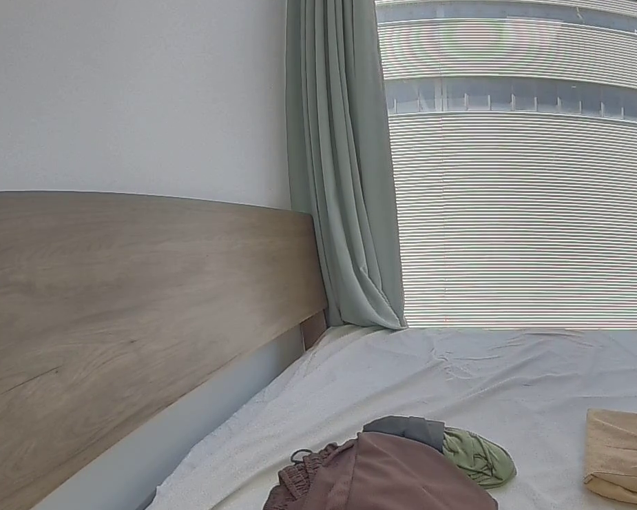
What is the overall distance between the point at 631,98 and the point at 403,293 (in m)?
1.39

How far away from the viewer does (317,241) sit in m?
1.49

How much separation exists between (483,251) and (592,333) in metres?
0.57

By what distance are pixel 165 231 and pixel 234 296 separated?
0.851ft

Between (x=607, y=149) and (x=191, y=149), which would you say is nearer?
(x=191, y=149)

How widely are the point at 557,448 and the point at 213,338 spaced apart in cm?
75.6

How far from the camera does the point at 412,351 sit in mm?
1105

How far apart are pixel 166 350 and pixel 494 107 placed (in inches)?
57.91

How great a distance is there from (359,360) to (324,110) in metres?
0.94

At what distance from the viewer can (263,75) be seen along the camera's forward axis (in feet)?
4.19

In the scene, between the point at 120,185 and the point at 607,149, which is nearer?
the point at 120,185

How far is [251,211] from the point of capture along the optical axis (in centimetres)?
108.3

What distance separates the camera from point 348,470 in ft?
1.41

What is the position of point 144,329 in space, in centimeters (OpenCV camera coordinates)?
(-31.9, 11.7, 63.9)

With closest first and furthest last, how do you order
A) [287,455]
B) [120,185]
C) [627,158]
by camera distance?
[287,455] → [120,185] → [627,158]

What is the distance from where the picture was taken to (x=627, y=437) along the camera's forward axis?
1.218 ft

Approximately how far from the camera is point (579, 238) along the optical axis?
4.190 ft

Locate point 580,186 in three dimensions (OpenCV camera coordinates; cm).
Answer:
(107.6, -35.8, 127.6)

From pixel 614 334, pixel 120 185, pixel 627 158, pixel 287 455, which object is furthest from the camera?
pixel 627 158

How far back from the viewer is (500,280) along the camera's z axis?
1.38 meters

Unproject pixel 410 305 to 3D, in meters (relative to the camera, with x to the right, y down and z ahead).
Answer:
(0.384, 0.208, 1.482)

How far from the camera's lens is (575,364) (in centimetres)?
81.6
